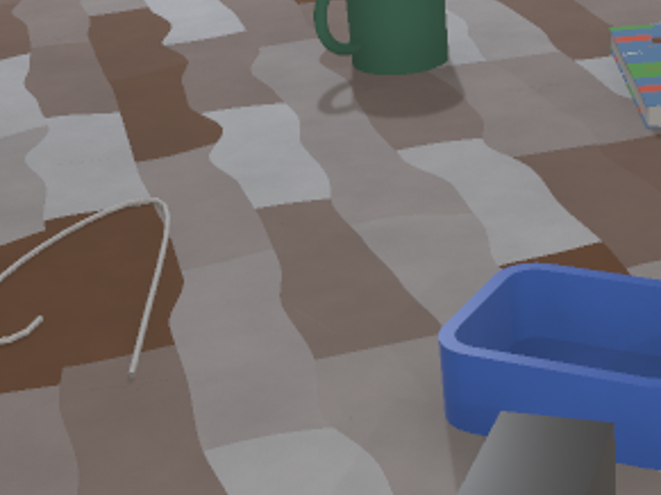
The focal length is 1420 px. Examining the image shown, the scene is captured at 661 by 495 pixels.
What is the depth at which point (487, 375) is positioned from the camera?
614 mm

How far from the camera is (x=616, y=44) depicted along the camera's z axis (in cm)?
108.0

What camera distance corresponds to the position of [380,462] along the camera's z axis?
0.620m

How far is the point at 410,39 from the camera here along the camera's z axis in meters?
1.102

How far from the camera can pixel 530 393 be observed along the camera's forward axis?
1.988ft

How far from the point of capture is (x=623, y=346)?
67.7 cm

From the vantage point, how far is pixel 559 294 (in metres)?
0.684

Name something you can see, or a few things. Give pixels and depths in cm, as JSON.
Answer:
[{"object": "mug", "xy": [389, 7], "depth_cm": 109.2}]
